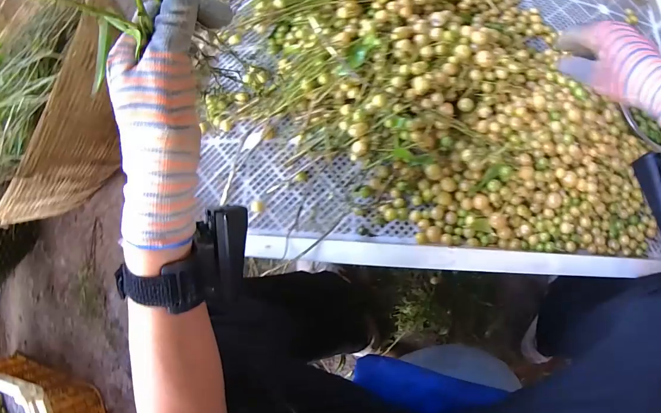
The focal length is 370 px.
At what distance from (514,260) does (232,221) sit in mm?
302

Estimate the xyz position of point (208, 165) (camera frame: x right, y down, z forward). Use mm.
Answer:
(-173, -59, 498)

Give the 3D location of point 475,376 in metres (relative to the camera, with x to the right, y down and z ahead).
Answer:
(0.221, 0.266, 0.498)

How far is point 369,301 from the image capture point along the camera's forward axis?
65.2 centimetres

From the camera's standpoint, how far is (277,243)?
42.8 cm

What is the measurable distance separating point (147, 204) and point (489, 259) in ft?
1.116

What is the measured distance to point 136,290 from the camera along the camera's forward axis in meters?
0.201

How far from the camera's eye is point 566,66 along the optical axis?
0.921 ft

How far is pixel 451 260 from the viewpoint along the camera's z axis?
15.10 inches

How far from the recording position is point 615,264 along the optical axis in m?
0.356

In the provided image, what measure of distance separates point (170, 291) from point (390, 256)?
0.259 metres

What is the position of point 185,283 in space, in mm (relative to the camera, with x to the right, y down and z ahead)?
(-92, 45, 213)

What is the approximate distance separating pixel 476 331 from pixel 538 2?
632 mm

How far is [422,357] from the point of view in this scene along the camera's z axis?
1.770ft

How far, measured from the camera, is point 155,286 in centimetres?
20.3

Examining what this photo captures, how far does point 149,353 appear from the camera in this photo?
209mm
